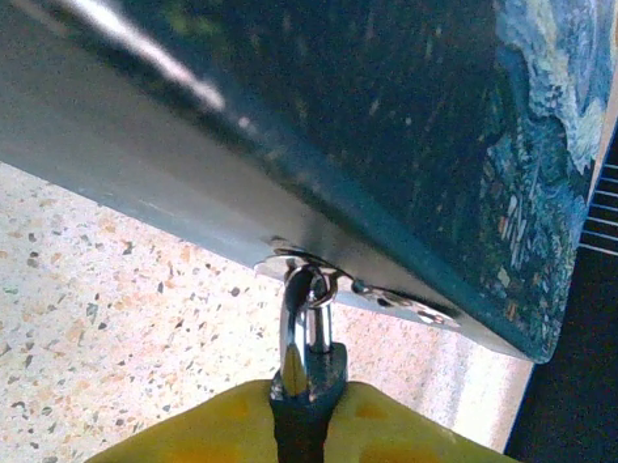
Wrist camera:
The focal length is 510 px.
deeper of the Starry Night tin box located at (401, 85) and pixel (613, 89): Pixel (613, 89).
greater camera distance (pixel (481, 453), pixel (420, 400)): Pixel (420, 400).
the small dark padlock located at (312, 374) distance from the Starry Night tin box located at (401, 85): 4.7 cm.
